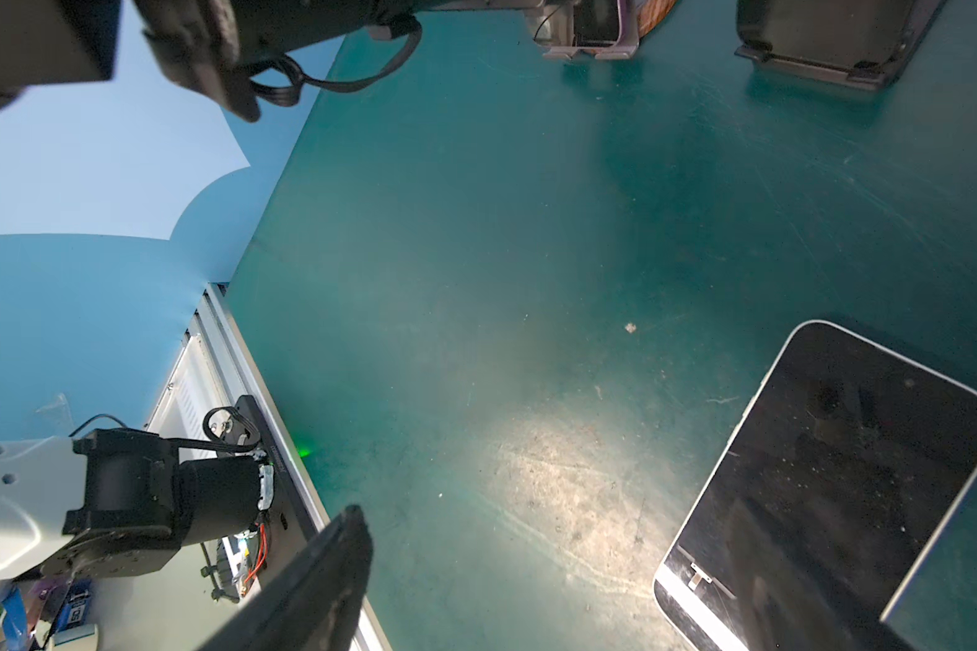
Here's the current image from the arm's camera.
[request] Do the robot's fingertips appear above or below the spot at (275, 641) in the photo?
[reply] above
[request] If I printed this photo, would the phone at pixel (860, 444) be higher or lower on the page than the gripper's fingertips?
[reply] higher
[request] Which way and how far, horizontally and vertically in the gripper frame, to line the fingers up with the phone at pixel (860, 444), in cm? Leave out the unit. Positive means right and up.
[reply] +13.4, -3.7
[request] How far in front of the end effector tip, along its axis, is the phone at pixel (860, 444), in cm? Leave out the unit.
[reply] 6.8
